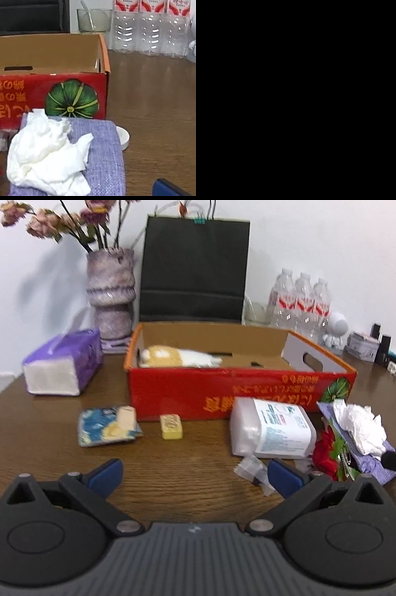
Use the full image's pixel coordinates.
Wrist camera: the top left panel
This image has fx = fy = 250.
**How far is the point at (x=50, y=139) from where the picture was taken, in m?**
I'd say 0.197 metres.

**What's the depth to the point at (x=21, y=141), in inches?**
Looks like 7.8 inches.

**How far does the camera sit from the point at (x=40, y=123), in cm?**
It's about 21.0 centimetres away.

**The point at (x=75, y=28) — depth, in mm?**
It's roughly 661 millimetres from the lens.

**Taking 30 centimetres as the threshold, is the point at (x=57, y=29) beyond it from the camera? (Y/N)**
Y

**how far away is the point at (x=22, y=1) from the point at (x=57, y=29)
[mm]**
Roughly 107 millimetres in a straight line.

